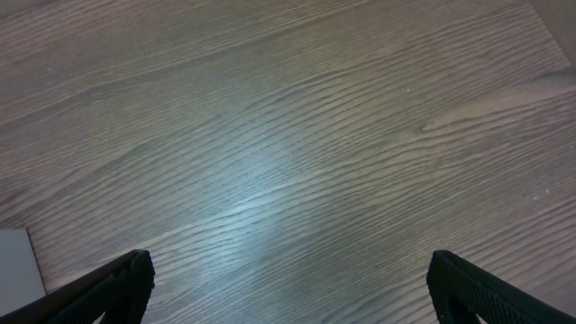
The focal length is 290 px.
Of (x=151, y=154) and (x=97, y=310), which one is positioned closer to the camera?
(x=97, y=310)

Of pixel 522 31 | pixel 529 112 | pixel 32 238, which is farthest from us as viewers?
pixel 522 31

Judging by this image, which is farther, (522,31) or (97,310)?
(522,31)

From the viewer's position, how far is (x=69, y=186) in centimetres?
36.5

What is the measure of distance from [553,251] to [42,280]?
2.060 ft

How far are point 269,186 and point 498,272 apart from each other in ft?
1.000

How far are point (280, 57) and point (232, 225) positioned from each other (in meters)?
0.238

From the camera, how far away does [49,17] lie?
412 mm

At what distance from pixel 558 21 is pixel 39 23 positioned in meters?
0.755

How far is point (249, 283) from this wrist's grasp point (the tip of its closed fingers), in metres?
0.281

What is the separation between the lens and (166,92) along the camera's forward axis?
395 mm

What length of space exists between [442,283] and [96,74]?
0.463m

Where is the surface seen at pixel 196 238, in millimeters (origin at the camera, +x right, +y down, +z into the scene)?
(-109, 95, 357)

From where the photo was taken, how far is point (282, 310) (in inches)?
13.53

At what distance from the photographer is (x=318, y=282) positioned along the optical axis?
1.152 feet

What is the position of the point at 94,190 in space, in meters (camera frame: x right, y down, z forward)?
(-0.240, 0.037, 0.365)

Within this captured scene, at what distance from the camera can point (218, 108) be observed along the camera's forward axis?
0.392 meters

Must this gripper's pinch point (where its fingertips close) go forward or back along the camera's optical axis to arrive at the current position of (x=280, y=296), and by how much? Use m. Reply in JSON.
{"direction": "forward", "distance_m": 0.252}

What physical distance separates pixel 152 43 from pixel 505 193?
0.521 m

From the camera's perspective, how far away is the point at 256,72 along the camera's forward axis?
40.4cm

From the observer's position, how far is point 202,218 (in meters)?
0.362

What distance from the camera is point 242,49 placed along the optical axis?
411 millimetres

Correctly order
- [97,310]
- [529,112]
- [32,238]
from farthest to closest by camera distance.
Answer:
[529,112]
[32,238]
[97,310]

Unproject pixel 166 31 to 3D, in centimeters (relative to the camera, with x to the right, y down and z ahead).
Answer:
(-16.9, -18.5, 41.4)

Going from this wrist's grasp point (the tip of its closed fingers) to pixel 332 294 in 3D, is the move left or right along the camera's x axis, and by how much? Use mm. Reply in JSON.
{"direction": "right", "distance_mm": 57}

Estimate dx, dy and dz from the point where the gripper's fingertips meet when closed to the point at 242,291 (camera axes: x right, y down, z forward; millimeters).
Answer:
(-51, 121, 252)

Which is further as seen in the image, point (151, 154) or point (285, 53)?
point (285, 53)
